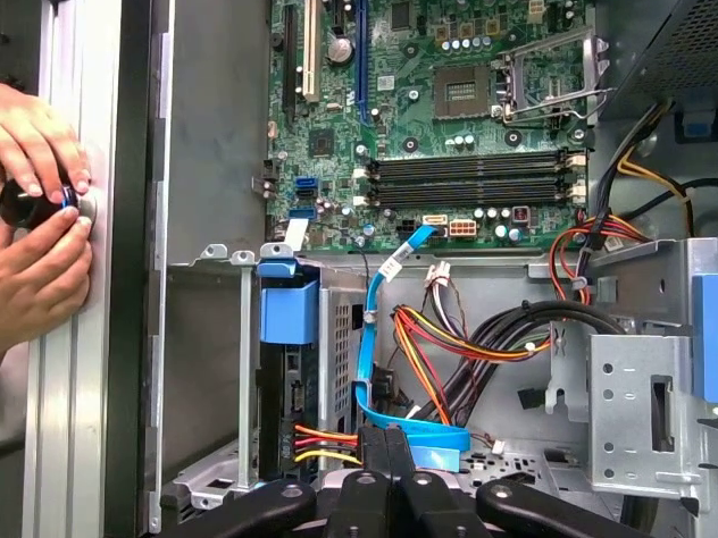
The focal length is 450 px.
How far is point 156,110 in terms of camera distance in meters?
0.227

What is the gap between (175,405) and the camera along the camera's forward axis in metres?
0.257

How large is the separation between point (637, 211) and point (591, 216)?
32 mm

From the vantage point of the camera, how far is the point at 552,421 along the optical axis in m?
0.327

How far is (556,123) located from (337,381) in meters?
0.234

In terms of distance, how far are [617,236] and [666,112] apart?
109 mm

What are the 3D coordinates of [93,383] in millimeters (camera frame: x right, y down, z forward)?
(-258, 111, 432)

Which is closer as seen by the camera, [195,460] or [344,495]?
[344,495]

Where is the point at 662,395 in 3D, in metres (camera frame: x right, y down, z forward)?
(0.117, 0.049, 0.171)

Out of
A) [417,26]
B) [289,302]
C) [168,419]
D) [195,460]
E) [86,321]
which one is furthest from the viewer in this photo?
[86,321]

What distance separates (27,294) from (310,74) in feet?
1.059

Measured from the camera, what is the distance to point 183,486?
0.224 m

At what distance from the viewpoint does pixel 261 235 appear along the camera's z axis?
374 millimetres

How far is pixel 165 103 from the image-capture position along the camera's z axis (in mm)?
227

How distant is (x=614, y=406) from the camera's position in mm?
173

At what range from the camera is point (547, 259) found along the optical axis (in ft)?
1.073

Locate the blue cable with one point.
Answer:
[367,347]

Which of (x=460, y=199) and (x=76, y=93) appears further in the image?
(x=76, y=93)
